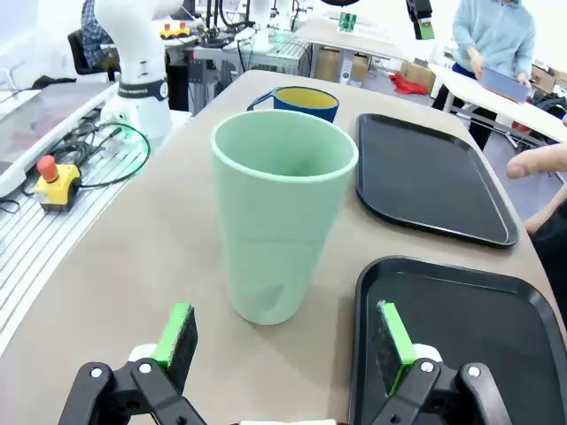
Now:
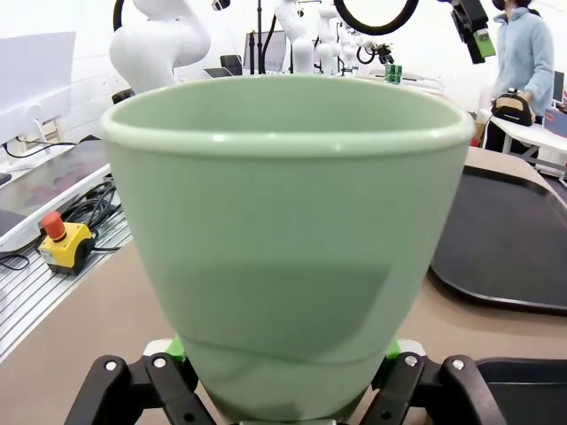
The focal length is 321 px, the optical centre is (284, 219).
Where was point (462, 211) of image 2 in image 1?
[391, 157]
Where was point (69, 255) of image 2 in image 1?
[63, 194]
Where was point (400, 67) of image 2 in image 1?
[354, 16]
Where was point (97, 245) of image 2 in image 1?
[82, 183]
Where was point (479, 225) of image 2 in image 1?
[404, 169]
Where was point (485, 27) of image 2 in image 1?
[429, 16]
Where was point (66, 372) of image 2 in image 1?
[110, 276]
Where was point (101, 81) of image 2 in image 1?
[57, 22]
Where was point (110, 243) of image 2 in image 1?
[93, 180]
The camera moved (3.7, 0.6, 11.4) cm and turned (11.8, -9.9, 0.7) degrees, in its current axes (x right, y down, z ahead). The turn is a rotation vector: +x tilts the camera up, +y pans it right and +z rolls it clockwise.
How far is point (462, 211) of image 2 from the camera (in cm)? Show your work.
Same point in image 1: (391, 157)
Lens distortion: too large to triangulate
Depth by eye ≈ 37.2 cm
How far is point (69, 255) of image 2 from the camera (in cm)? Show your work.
Same point in image 1: (63, 194)
Lens distortion: too large to triangulate
Depth by eye ≈ 45.1 cm
